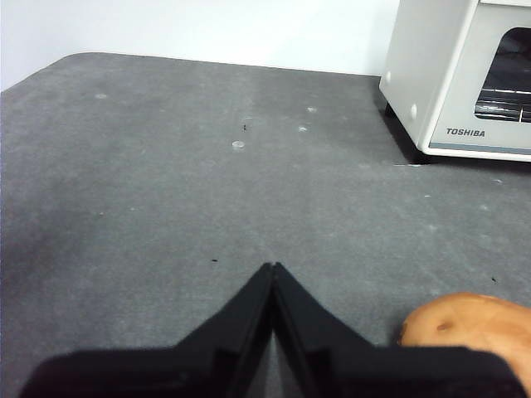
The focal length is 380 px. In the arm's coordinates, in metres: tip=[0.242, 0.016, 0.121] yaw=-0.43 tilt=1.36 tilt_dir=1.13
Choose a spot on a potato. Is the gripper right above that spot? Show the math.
Potato: pixel (479, 322)
Where the gripper would land: below the image
Offset right in the image ≈ 0.111 m
Offset up in the image ≈ 0.043 m
Image right, in the arm's axes = (cos(yaw), sin(yaw)) = (cos(-0.43), sin(-0.43)) = (0.909, -0.417)
Image up, in the arm's axes = (-sin(yaw), cos(yaw)) = (0.417, 0.909)
Move = offset right × image right + offset up × image up = 0.111 × (0.909, -0.417) + 0.043 × (0.417, 0.909) = (0.119, -0.007) m
Goal = tip + move = (0.242, 0.016) + (0.119, -0.007) = (0.361, 0.009) m
Distance to move = √(0.119² + (-0.007)²) = 0.119 m
Lined up (within 0.02 m)? 0.119 ≥ 0.02, so no
